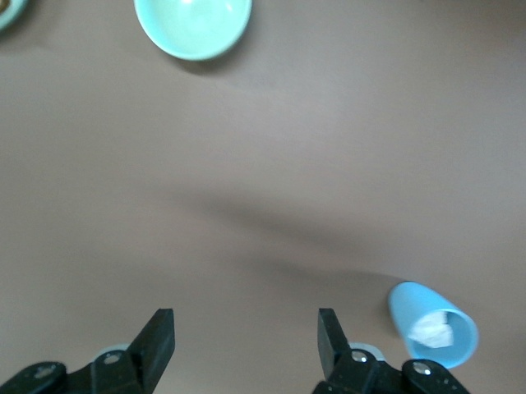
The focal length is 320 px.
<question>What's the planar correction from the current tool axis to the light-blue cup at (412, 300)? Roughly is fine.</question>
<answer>20 cm right and 9 cm down.</answer>
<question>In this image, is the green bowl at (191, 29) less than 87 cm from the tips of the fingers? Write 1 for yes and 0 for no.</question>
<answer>1</answer>
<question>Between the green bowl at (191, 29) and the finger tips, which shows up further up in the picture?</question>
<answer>The green bowl at (191, 29).</answer>
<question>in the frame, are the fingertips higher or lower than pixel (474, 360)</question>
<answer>Higher.</answer>
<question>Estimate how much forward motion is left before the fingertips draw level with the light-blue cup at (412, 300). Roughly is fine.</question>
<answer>24 cm forward.</answer>
